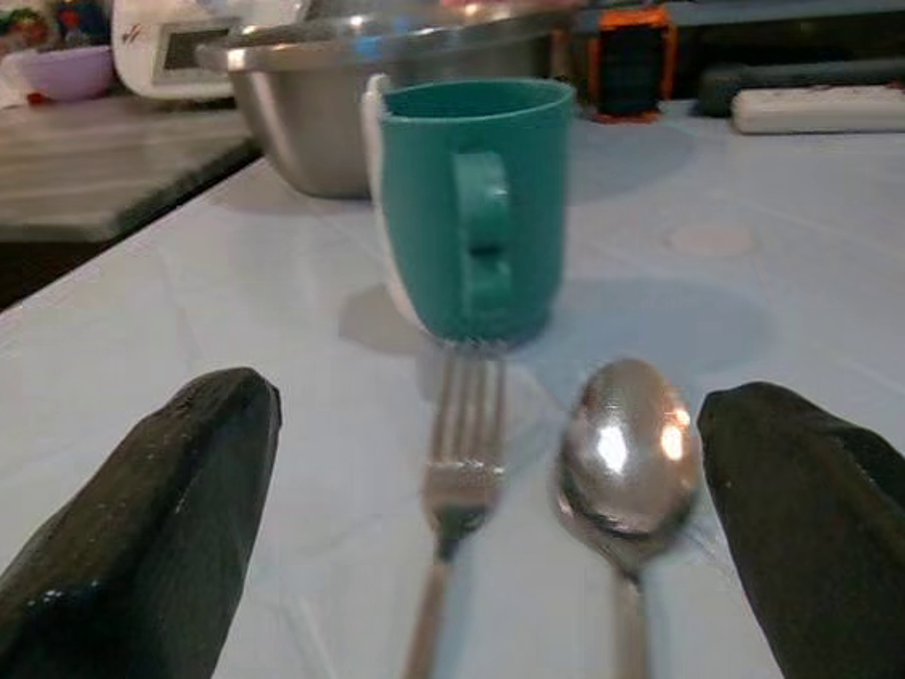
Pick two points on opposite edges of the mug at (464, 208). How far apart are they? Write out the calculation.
Real size ≈ 7.0 cm
Edge pixels: (377, 207), (563, 211)
Apparent size = sqrt((563 - 377)^2 + (211 - 207)^2) = 186 px
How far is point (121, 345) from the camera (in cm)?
31.4
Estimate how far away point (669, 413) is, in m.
0.199
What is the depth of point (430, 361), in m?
0.273
